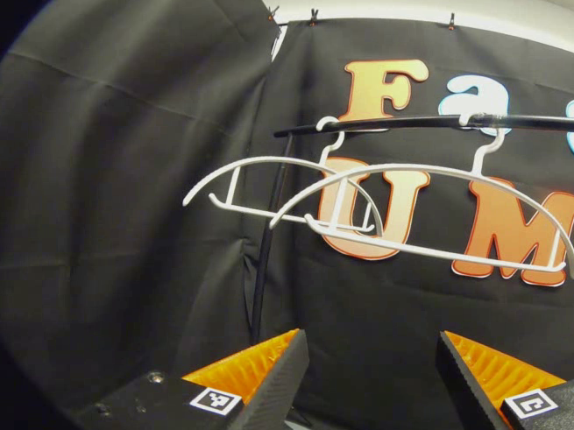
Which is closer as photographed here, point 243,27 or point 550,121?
point 550,121

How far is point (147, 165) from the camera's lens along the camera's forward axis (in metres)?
0.599

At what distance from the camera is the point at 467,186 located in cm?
63.2

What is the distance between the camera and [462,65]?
0.644 m

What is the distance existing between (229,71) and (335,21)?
514 mm

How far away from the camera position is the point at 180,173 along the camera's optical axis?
705mm

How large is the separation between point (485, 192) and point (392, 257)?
331 millimetres

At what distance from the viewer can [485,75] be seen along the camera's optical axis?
60.9 centimetres

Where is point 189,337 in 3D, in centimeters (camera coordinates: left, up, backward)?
(31.9, -39.9, -72.9)

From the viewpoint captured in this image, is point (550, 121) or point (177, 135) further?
point (177, 135)

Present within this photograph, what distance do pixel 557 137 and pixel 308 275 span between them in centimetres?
92.6

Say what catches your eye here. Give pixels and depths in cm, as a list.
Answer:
- black rail [563, 126]: 16.5 cm
- black upright post [265, 247]: 55.4 cm

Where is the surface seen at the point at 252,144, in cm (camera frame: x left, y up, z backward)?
(13.0, 27.2, -95.5)

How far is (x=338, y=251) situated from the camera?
813 mm

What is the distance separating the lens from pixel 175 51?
0.552m

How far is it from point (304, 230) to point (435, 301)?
0.466m

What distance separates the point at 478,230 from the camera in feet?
1.959

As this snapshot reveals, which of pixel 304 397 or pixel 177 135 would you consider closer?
pixel 177 135
